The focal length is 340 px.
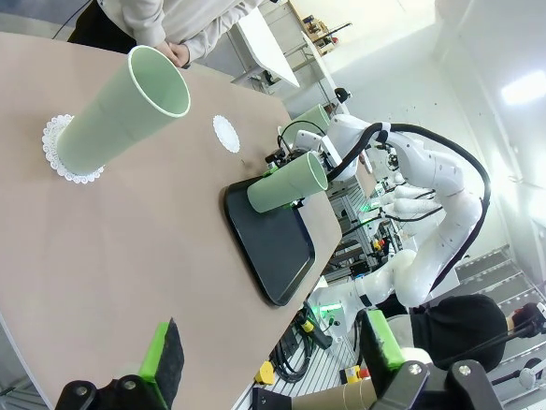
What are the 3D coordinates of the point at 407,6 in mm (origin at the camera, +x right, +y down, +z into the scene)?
(1912, -2845, 4001)

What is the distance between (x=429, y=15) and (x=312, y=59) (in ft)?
5.260

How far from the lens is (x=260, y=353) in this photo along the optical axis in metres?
0.552

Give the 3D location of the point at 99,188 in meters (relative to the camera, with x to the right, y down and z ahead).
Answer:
(-0.218, -0.021, 0.387)

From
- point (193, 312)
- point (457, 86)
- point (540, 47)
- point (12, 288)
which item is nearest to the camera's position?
point (12, 288)

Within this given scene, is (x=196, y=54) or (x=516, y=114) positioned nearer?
(x=196, y=54)

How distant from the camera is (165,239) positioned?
1.522ft

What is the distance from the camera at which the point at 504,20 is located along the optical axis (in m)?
1.960

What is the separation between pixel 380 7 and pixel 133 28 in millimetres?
4669

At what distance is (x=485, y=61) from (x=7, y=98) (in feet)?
12.529

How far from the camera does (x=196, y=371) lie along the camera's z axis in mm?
413

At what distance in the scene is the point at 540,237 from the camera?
11.263 ft

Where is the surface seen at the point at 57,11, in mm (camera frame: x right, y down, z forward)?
(-1239, -1108, 1436)

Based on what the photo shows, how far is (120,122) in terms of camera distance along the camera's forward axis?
29.8cm

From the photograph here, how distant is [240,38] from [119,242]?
1301 millimetres

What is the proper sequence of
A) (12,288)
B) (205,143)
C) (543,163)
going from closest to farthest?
(12,288) < (205,143) < (543,163)

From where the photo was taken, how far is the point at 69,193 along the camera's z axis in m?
0.344

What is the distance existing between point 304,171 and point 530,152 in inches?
136.18

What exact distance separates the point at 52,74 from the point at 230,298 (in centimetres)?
43.7

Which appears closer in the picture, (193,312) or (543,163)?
(193,312)

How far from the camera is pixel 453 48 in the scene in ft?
11.383

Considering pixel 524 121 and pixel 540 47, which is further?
pixel 524 121

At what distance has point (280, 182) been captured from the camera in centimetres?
70.2
